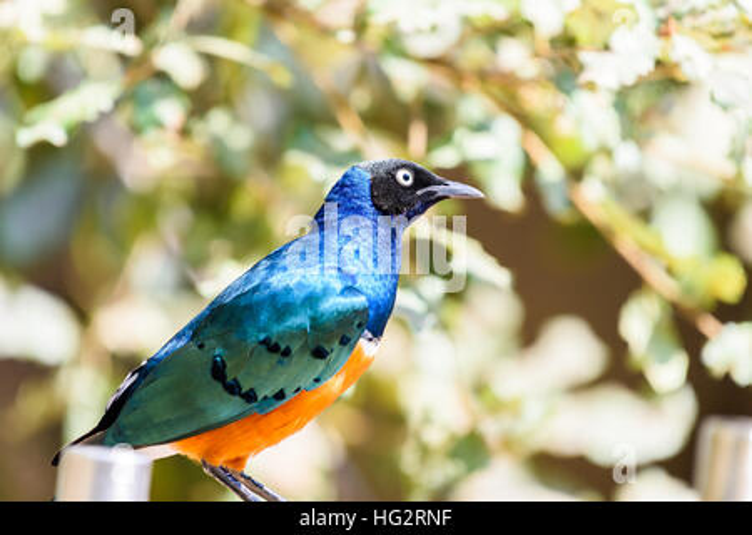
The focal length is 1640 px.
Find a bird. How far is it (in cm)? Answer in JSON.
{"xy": [278, 333], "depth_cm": 57.7}
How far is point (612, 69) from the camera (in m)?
0.641
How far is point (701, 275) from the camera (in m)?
0.791
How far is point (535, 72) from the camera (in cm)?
76.2
